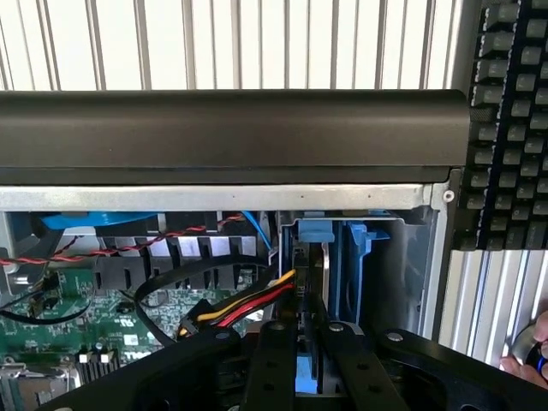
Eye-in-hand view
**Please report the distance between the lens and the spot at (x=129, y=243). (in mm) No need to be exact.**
about 222 millimetres

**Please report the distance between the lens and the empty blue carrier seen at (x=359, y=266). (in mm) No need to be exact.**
about 188 millimetres

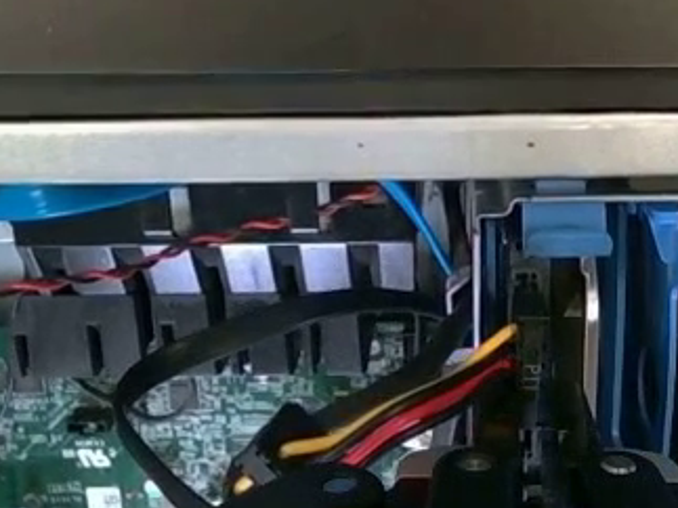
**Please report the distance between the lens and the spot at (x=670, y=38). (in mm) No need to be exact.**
about 124 millimetres

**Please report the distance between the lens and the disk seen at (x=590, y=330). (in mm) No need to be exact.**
about 165 millimetres

